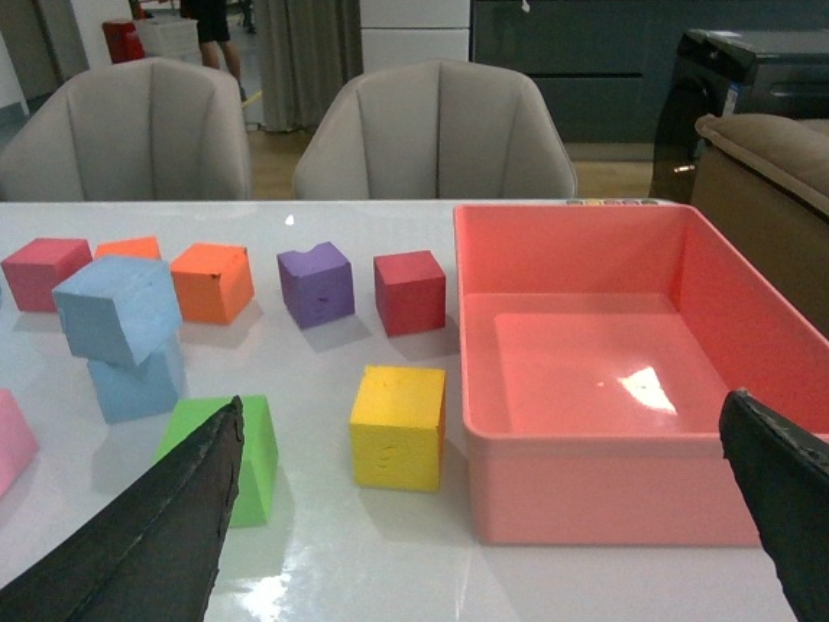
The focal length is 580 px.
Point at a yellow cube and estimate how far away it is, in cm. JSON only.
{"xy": [398, 427], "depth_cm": 37.5}
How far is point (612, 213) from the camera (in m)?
0.581
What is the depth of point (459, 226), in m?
0.575
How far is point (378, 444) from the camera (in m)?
0.385
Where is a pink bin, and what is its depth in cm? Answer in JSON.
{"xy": [586, 457], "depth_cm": 31.2}
